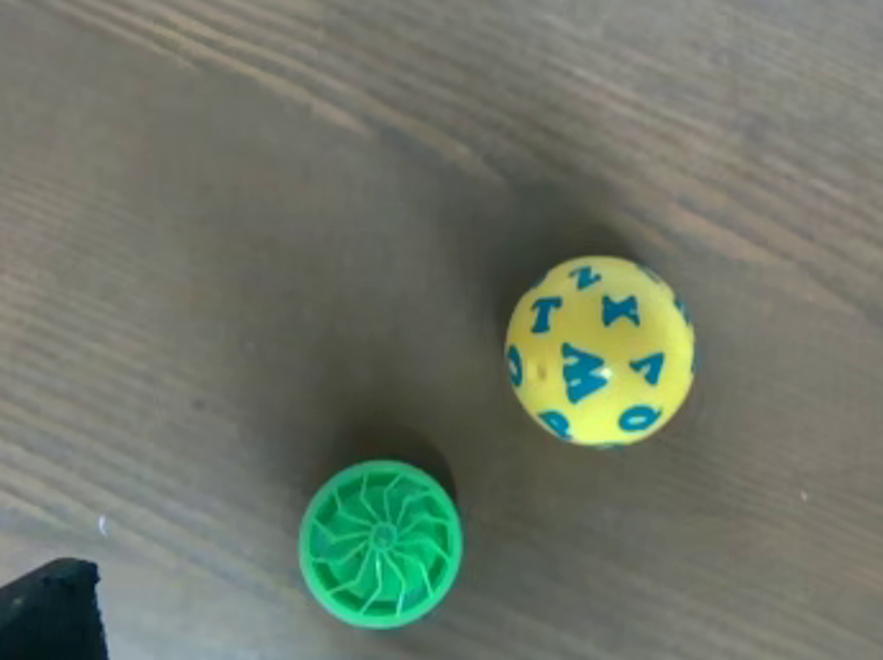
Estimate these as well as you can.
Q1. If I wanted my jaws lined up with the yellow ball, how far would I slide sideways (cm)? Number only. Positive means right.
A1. +3.6

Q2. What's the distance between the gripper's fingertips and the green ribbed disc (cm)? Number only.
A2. 17.3

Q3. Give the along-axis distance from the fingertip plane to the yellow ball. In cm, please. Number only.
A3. 15.8

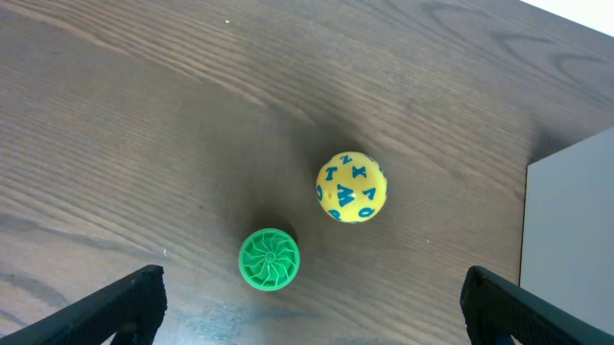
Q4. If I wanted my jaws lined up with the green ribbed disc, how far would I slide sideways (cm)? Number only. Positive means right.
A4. -3.3

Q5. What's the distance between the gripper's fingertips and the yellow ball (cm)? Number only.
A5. 16.9

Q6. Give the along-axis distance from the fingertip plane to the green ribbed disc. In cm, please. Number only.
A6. 13.2

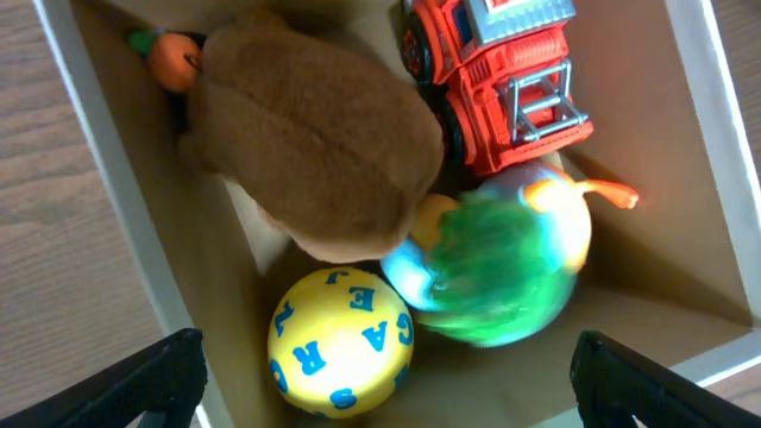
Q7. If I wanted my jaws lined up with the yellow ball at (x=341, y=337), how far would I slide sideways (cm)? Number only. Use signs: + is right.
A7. -1.5

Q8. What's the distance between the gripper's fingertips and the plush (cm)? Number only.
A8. 6.9

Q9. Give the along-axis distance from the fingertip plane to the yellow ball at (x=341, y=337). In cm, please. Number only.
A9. 4.0

